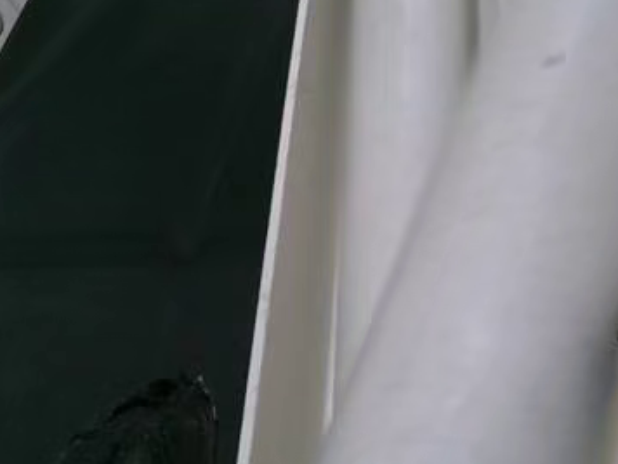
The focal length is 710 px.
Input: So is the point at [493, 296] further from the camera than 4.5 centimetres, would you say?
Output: yes
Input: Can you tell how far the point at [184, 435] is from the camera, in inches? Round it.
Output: 3 inches
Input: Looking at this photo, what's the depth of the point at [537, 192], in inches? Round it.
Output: 4 inches
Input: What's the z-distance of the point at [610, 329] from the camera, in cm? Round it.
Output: 10 centimetres
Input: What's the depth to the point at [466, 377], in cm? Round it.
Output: 10 centimetres
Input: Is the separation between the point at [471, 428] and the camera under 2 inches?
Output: no
